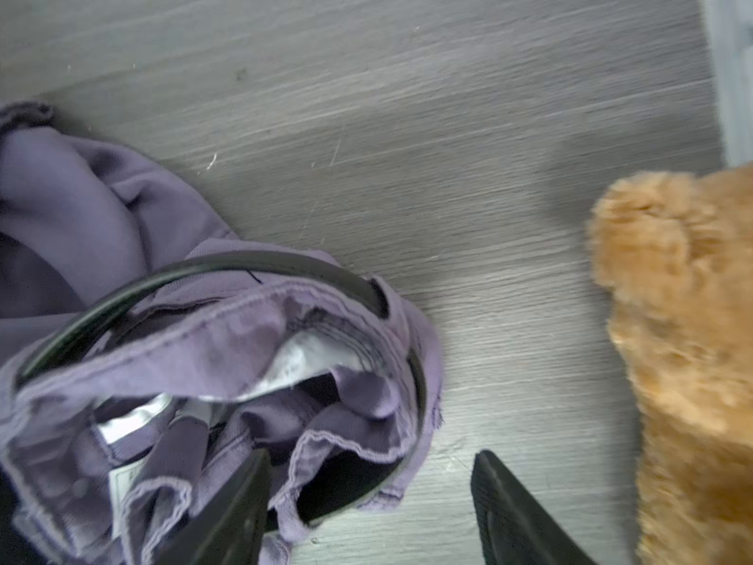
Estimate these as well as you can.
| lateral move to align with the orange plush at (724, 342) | 138 mm right. |
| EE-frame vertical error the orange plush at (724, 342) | 12 mm up. |
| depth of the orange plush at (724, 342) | 126 mm. |
